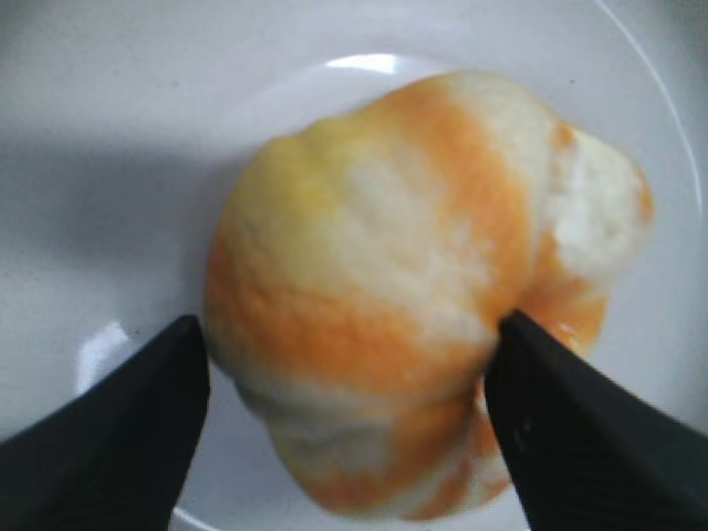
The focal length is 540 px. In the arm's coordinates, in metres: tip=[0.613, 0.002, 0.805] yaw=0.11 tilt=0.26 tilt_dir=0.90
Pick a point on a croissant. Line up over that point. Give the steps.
Croissant: at (398, 277)
Going straight down, the gripper lands at: (351, 359)
Offset right in the image ~ 0.004 m
Offset up in the image ~ 0.026 m
Image right, in the arm's axes = (cos(yaw), sin(yaw)) = (cos(0.11), sin(0.11)) = (0.994, 0.110)
Image up, in the arm's axes = (-sin(yaw), cos(yaw)) = (-0.110, 0.994)
Move = offset right * image right + offset up * image up = 0.004 * (0.994, 0.110) + 0.026 * (-0.110, 0.994) = (0.001, 0.026) m
Target = tip + move = (0.613, 0.002) + (0.001, 0.026) = (0.614, 0.028) m
Distance to move = sqrt(0.001**2 + 0.026**2) = 0.026 m
Lined up before the move (within 0.02 m)? 0.026 >= 0.02, so no
